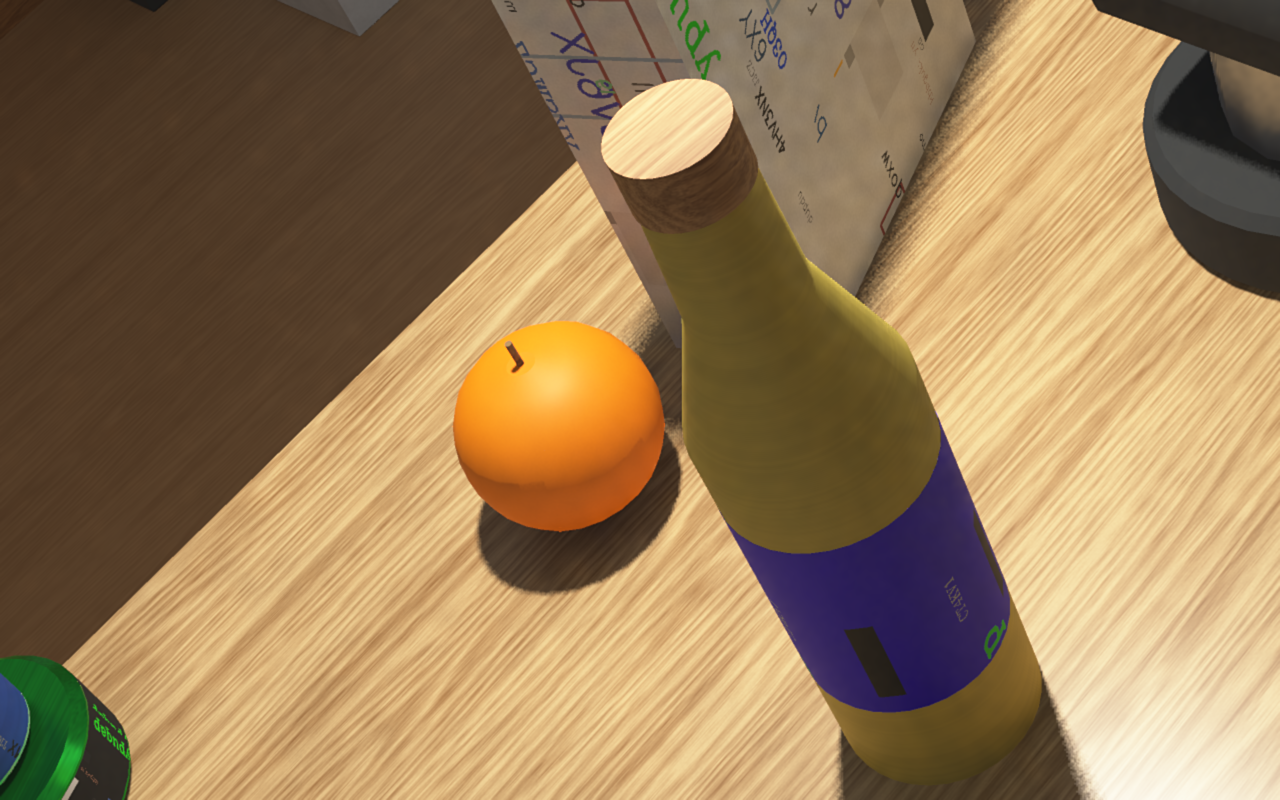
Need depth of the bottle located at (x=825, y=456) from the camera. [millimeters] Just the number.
482
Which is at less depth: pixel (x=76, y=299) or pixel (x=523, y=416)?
pixel (x=523, y=416)
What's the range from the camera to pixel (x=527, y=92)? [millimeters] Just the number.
2476
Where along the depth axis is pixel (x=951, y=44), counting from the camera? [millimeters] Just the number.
760
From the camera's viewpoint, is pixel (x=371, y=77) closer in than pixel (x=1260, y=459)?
no
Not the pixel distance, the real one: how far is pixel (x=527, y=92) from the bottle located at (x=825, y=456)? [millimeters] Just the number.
2038
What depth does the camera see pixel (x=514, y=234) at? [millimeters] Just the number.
806
